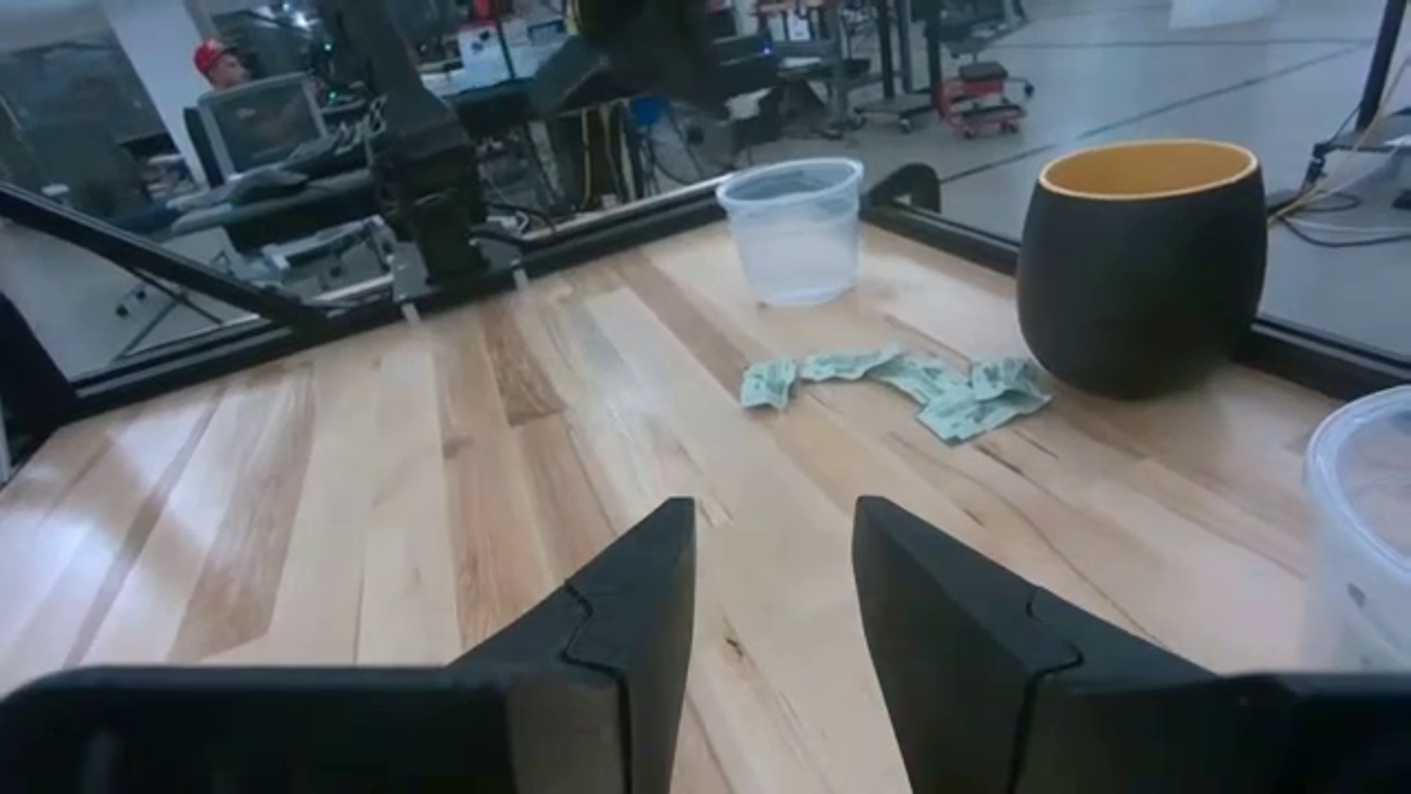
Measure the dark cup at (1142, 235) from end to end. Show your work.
True size ≈ 12.8 cm
Edges: (1142, 142), (1142, 398)
Apparent size = 398 - 142 = 256 px
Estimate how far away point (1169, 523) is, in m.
0.283
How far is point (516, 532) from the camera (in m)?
0.365
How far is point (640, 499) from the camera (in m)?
0.367
